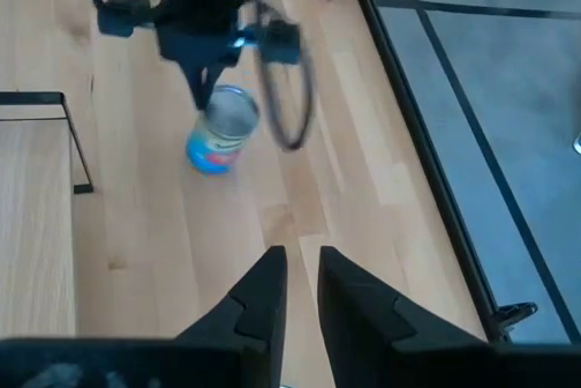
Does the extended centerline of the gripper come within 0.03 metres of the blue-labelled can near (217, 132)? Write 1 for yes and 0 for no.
0
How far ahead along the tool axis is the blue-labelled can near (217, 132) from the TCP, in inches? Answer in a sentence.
Along where the gripper points, the separation between its tips and the blue-labelled can near (217, 132) is 12.8 inches.
